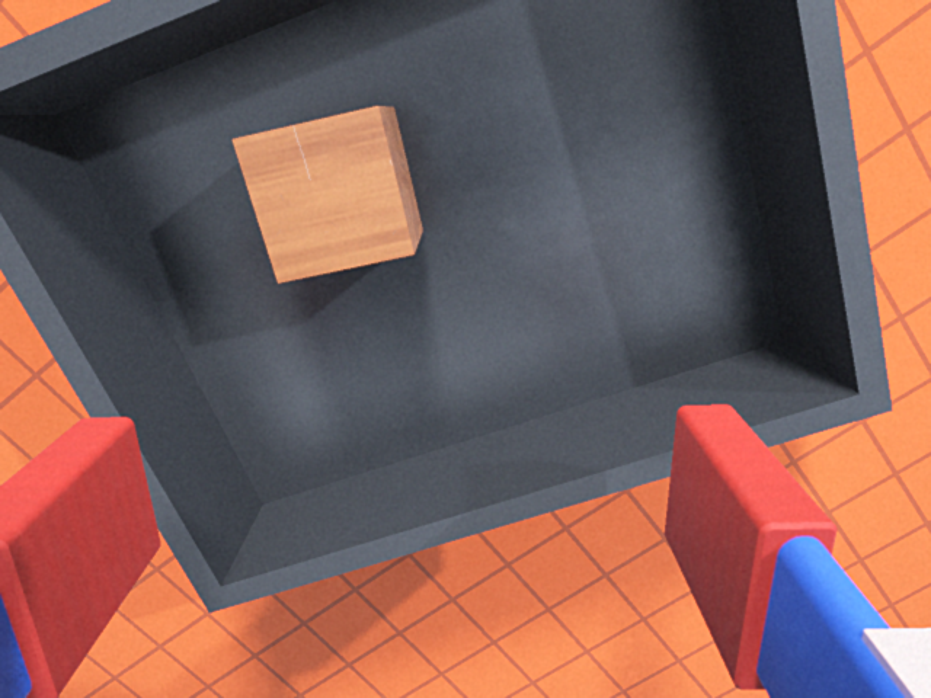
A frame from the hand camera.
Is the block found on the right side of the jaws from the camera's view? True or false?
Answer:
false
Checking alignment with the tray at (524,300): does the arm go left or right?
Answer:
right
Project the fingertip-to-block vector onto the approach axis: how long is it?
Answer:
20mm
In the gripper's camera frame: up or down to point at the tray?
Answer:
up
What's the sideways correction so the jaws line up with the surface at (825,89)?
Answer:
right 64mm
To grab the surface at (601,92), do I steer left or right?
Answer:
right
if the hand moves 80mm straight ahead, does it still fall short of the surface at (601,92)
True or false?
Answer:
false
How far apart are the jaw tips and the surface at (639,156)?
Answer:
78mm
